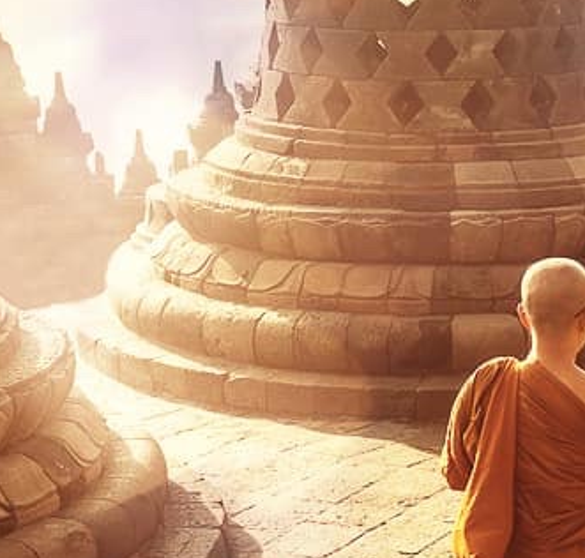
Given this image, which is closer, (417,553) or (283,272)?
(417,553)

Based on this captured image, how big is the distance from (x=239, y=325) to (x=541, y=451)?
4654 mm

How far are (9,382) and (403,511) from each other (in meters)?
1.73

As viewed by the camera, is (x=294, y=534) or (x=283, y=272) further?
(x=283, y=272)

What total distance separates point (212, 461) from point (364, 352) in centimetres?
107

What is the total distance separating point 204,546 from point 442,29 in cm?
340

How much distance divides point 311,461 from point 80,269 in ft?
38.1

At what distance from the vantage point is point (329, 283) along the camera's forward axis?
29.6 feet

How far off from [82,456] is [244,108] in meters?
4.68

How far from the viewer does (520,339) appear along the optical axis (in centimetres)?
868

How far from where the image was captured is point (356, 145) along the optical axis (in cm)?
927

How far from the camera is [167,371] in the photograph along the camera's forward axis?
913cm

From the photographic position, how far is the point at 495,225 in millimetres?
8913

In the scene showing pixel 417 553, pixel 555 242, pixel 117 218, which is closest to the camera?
pixel 417 553

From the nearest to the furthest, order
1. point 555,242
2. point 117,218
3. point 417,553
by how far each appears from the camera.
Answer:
point 417,553 < point 555,242 < point 117,218

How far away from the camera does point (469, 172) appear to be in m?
9.11

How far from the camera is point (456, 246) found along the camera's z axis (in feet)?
29.3

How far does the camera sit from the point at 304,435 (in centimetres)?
844

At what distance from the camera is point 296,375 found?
8.92 m

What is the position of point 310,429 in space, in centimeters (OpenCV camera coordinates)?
(8, 66, 852)

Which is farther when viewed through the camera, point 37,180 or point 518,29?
point 37,180

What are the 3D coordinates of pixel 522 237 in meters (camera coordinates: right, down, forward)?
(1.04, -0.19, 8.93)

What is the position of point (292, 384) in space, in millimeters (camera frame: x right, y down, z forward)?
(0, 470, 8767)
